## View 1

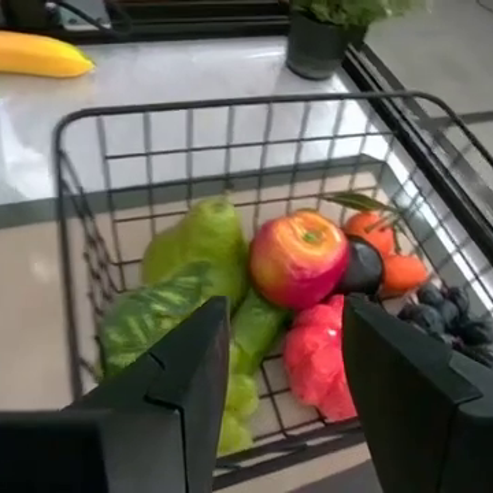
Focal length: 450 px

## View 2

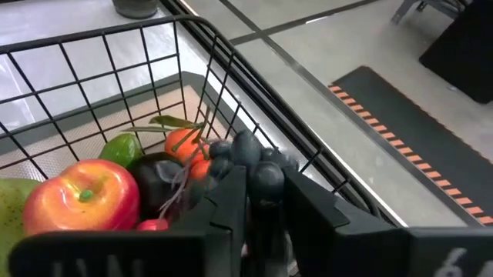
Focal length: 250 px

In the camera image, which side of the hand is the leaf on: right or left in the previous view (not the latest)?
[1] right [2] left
1
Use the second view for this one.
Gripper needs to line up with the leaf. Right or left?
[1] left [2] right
1
